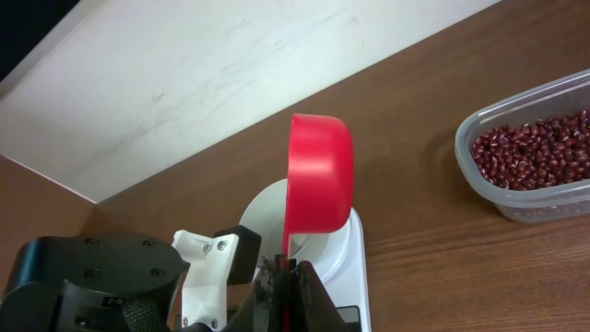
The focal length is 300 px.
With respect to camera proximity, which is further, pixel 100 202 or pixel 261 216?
pixel 100 202

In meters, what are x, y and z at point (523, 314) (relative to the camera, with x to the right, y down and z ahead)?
(0.193, 0.125, 0.248)

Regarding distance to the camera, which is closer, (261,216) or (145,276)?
(145,276)

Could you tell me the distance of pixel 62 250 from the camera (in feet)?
0.452

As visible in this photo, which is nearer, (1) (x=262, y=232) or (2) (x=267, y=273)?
(2) (x=267, y=273)

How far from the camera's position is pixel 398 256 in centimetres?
33.5

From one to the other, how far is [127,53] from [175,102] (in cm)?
13.8

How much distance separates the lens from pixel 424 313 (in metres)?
0.287

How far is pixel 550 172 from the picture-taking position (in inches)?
10.22

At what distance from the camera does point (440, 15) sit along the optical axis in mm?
538

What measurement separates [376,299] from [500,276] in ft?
0.390

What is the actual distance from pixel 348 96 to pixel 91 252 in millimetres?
521

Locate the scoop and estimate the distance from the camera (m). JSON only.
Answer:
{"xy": [317, 180], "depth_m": 0.109}

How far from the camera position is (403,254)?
0.335 metres

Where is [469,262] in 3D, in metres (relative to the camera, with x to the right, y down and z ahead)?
(0.175, 0.095, 0.293)

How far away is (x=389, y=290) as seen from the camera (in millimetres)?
318

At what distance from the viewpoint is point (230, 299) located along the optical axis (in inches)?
16.83

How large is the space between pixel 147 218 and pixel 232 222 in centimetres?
31.4
